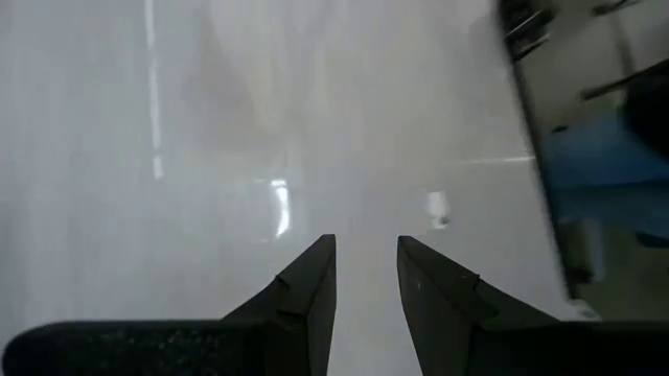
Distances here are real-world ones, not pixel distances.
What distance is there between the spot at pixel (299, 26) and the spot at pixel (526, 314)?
~31.1 cm

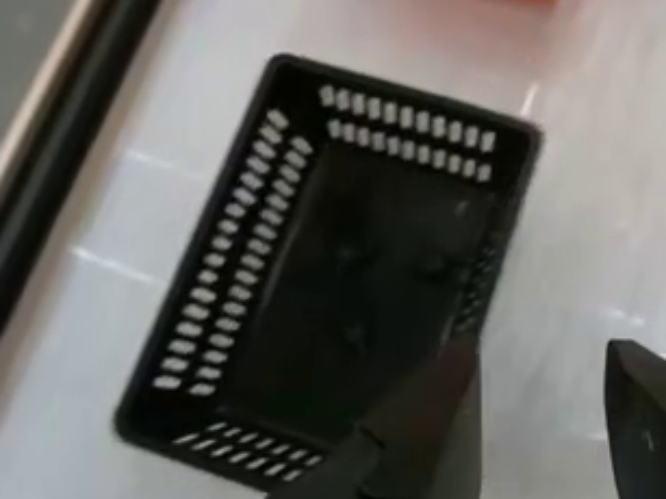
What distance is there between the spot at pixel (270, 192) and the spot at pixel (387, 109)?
~6.0 cm

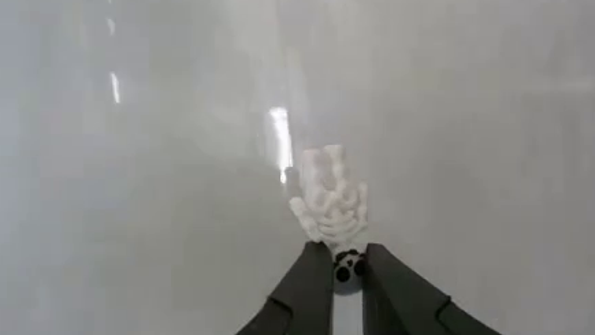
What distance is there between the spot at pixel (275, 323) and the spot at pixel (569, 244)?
~13.2 cm

